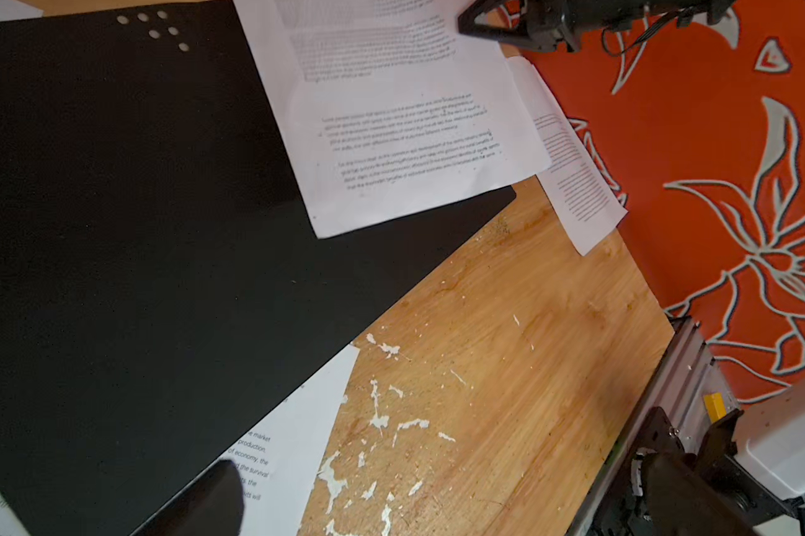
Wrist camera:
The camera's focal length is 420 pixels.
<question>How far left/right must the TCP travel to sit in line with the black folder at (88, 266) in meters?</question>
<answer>left by 0.222 m</answer>
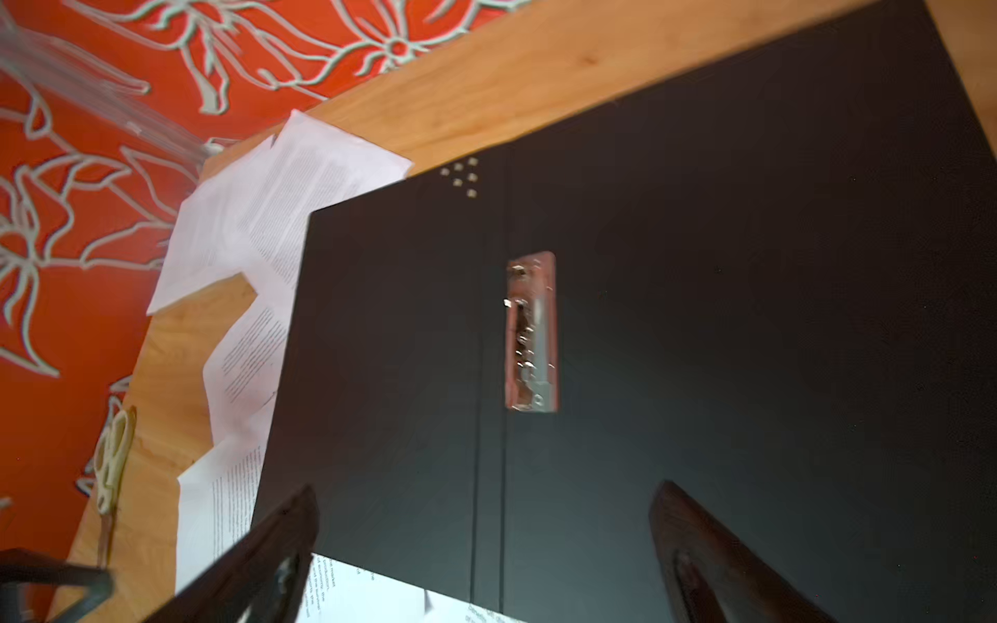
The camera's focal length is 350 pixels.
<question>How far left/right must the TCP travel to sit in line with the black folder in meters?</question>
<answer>right by 0.149 m</answer>
